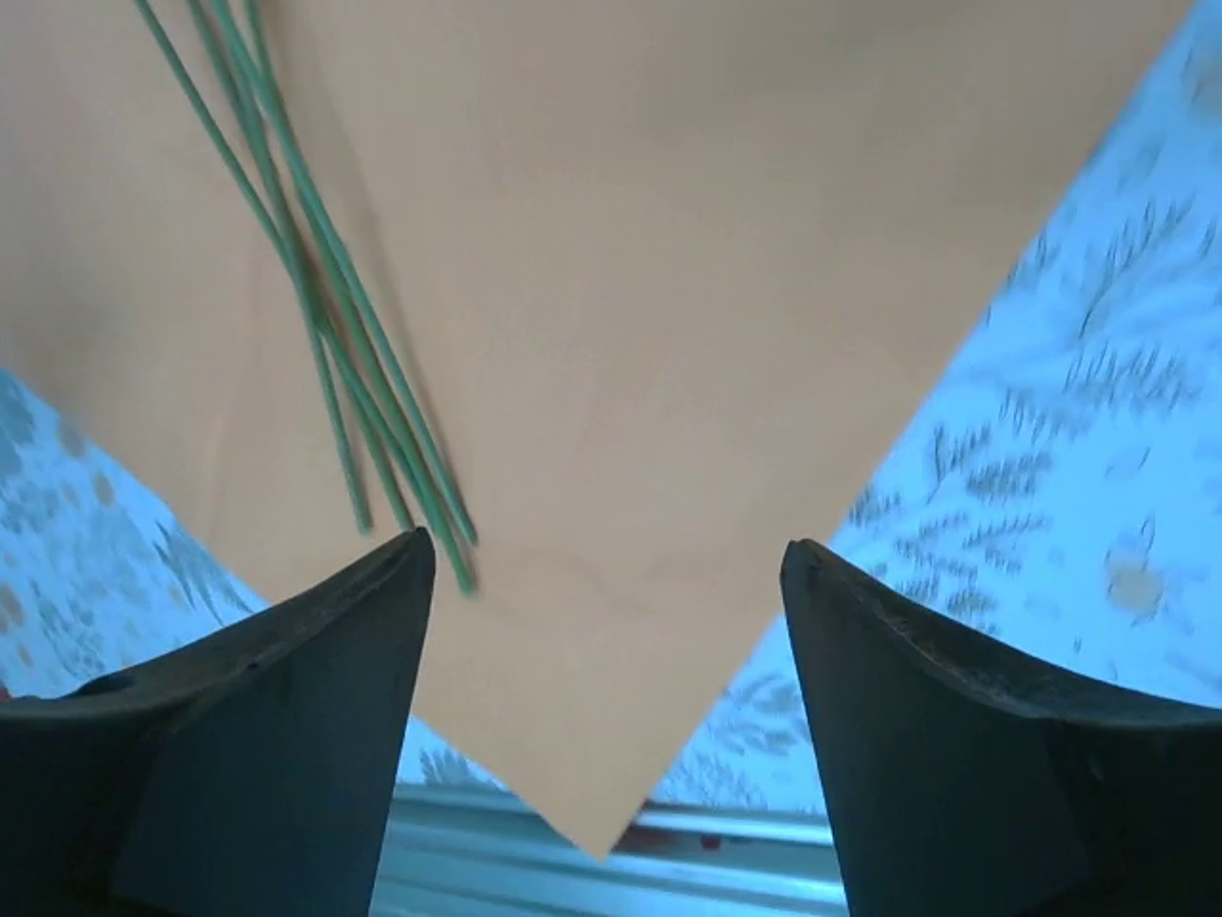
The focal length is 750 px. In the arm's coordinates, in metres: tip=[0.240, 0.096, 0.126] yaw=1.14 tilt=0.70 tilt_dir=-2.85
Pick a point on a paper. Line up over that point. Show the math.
Paper: at (684, 243)
Spot straight below the gripper: (786, 401)
Gap right in the picture: about -0.038 m
Gap up in the picture: about 0.049 m
Picture right, in the arm's axes = (cos(yaw), sin(yaw)) = (cos(1.14), sin(1.14)) = (0.418, 0.909)
Picture up, in the arm's axes = (-sin(yaw), cos(yaw)) = (-0.909, 0.418)
Move = gap right * picture right + gap up * picture up = -0.038 * (0.418, 0.909) + 0.049 * (-0.909, 0.418) = (-0.060, -0.014) m
Target = tip + move = (0.240, 0.096) + (-0.060, -0.014) = (0.180, 0.082) m
Distance to move = sqrt((-0.060)^2 + (-0.014)^2) = 0.062 m
Lined up before moving (within 0.02 m)? 0.062 >= 0.02, so no
